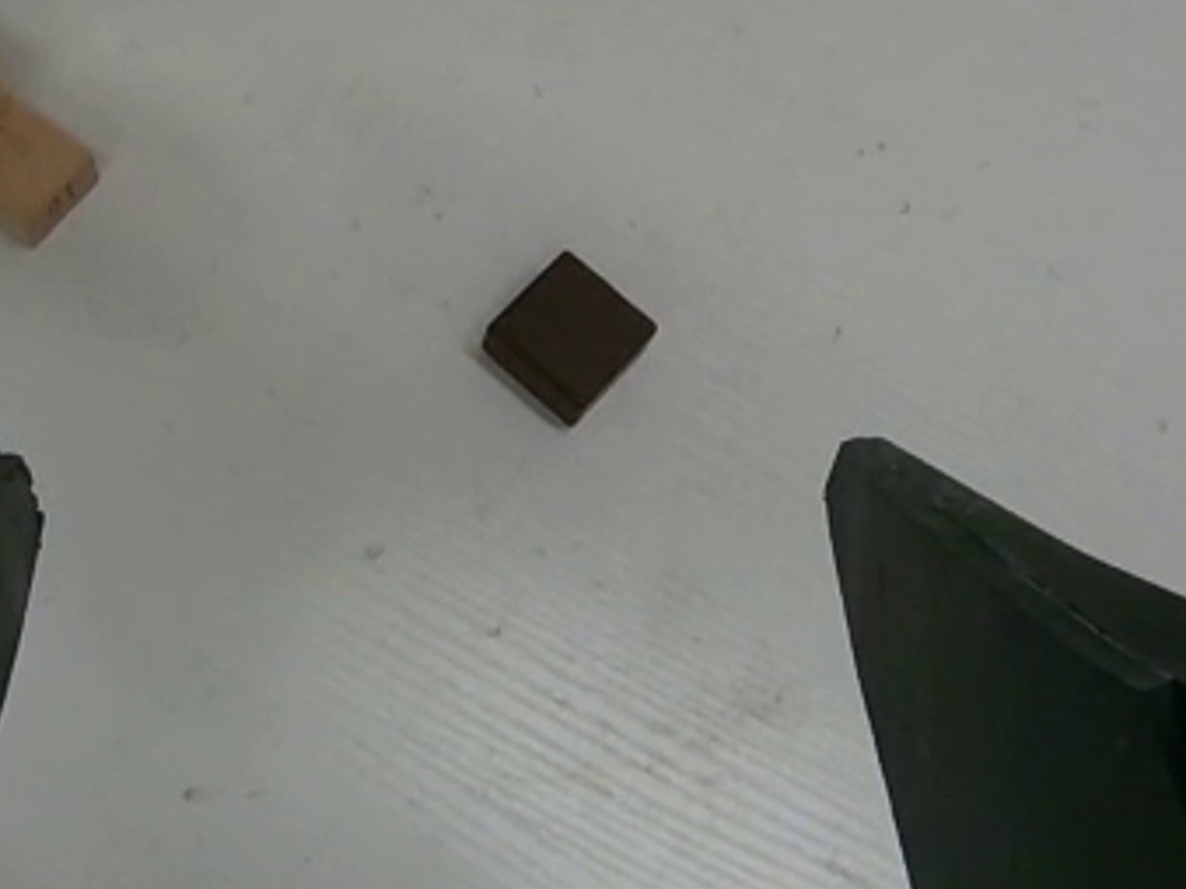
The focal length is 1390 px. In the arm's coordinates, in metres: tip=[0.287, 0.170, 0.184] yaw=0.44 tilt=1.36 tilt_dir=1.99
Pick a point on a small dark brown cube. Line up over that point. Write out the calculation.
Small dark brown cube: at (568, 337)
Going straight down, the gripper lands at: (361, 748)
Gap right in the image ~ 0.044 m
Gap up in the image ~ 0.091 m
Image right, in the arm's axes = (cos(yaw), sin(yaw)) = (cos(0.44), sin(0.44)) = (0.905, 0.426)
Image up, in the arm's axes = (-sin(yaw), cos(yaw)) = (-0.426, 0.905)
Move = gap right * image right + gap up * image up = 0.044 * (0.905, 0.426) + 0.091 * (-0.426, 0.905) = (0.001, 0.101) m
New position = tip + move = (0.287, 0.170) + (0.001, 0.101) = (0.288, 0.271) m
Distance to move = sqrt(0.001**2 + 0.101**2) = 0.101 m
Already lined up (within 0.02 m)? 0.101 >= 0.02, so no
